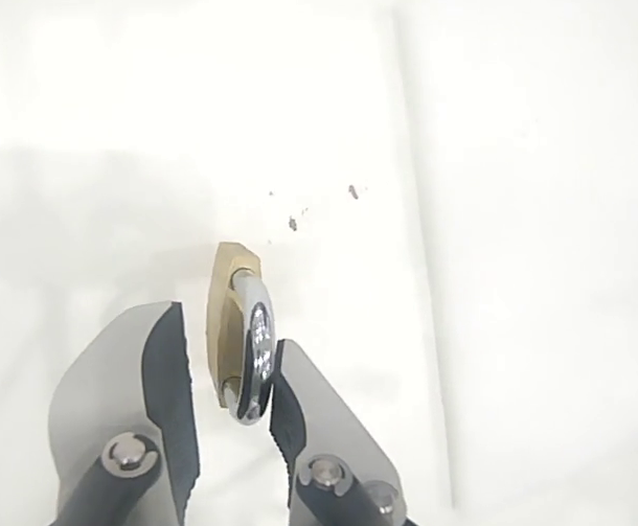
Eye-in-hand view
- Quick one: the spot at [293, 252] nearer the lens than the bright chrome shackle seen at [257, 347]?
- no
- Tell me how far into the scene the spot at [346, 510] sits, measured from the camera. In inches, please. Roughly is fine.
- The range from the camera to the spot at [346, 510] is 3in.
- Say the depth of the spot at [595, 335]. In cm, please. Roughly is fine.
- Seen from the camera, the spot at [595, 335] lies at a depth of 22cm.
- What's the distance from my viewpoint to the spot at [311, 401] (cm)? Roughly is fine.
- Looking through the camera, the spot at [311, 401] is about 10cm away.
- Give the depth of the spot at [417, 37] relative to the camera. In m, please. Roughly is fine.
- In camera coordinates, the spot at [417, 37] has a depth of 0.17m.
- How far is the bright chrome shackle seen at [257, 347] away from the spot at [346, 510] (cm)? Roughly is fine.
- The distance separating the bright chrome shackle seen at [257, 347] and the spot at [346, 510] is roughly 4cm.
